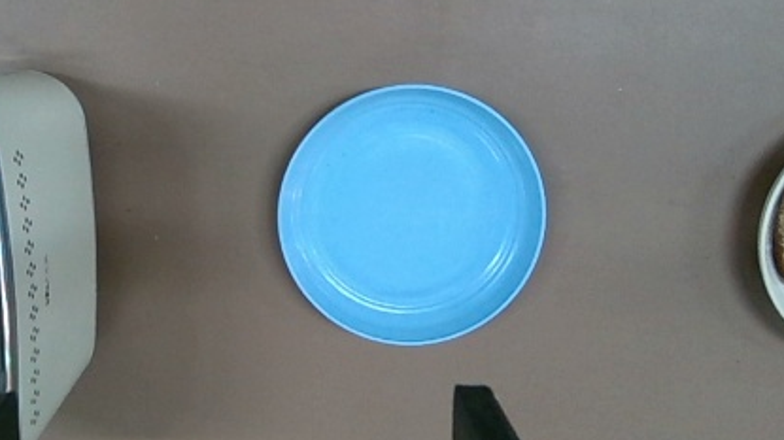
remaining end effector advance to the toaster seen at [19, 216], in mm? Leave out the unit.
246
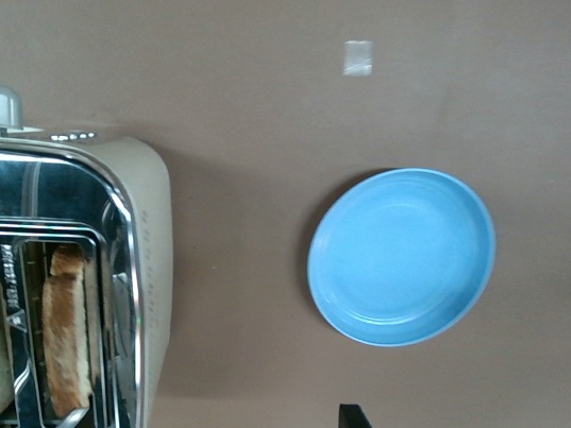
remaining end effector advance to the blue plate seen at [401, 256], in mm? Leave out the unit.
286
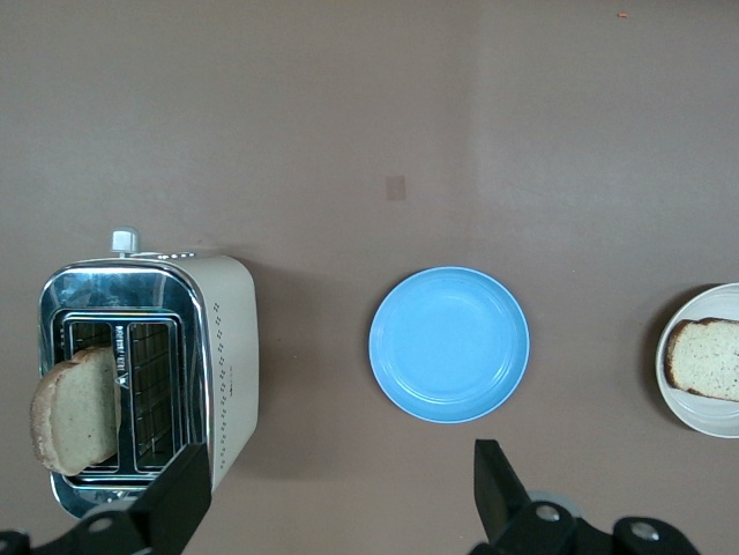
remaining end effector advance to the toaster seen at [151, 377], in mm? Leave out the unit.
254
